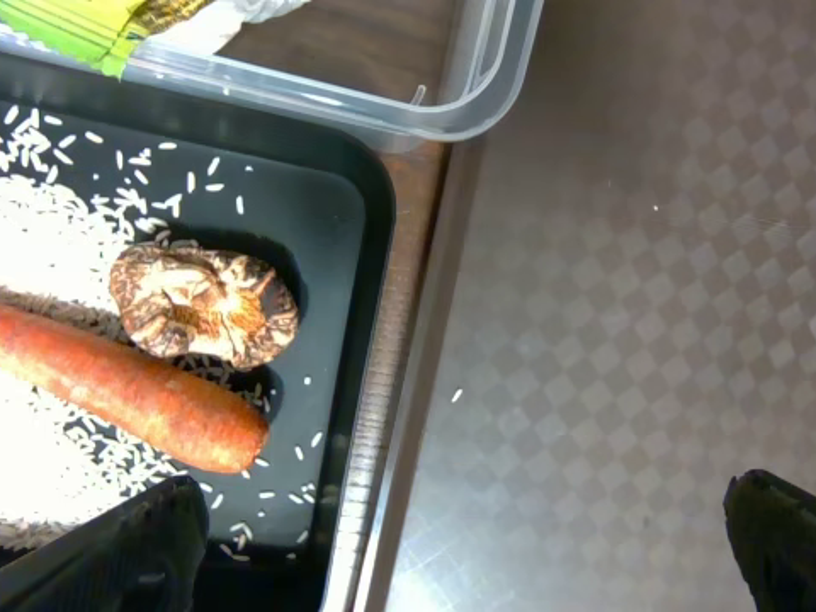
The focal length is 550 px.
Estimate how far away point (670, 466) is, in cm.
26.0
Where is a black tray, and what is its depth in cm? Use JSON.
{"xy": [315, 223], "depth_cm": 22.0}
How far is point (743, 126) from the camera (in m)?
0.25
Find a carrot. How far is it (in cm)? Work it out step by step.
Pixel: (179, 410)
Edge pixels: (73, 402), (104, 338)
Apparent size = sqrt((104 - 73)^2 + (402 - 338)^2) = 71 px
True size: about 2.4 cm
Distance from the camera = focal length * true size / apparent size = 550 * 2.4 / 71 = 18.6 cm
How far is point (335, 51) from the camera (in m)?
0.21
